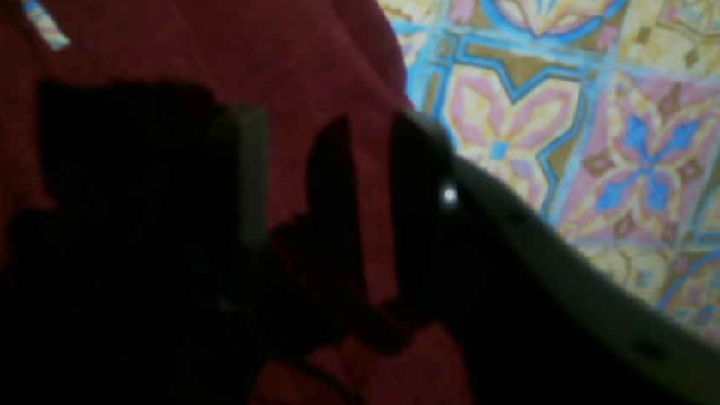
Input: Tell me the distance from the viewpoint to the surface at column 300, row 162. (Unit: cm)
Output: 15.1
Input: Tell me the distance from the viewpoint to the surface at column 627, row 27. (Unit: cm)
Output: 20.6
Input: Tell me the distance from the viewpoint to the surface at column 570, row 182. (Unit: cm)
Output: 22.4
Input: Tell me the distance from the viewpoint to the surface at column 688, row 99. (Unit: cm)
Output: 23.5
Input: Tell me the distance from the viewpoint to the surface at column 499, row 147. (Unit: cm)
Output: 20.2
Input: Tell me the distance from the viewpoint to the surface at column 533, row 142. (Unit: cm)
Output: 20.7
